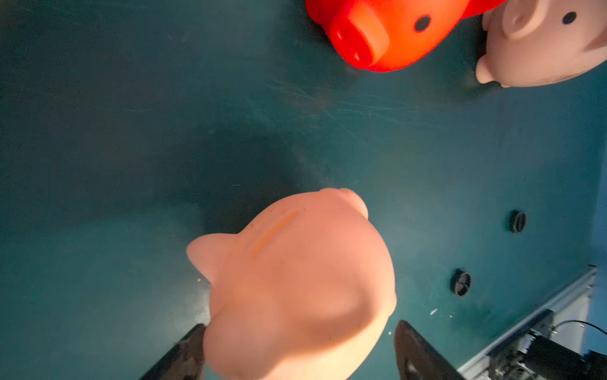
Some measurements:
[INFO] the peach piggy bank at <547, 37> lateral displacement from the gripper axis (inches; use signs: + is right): +8.4
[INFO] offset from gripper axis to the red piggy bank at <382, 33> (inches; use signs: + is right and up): (+1.8, +4.4)
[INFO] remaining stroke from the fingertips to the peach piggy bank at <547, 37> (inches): 6.3
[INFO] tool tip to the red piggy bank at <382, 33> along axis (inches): 3.4
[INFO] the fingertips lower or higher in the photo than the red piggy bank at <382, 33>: lower
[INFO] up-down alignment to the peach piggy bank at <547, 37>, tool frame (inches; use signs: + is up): +4.8
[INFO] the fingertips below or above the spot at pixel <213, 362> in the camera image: above
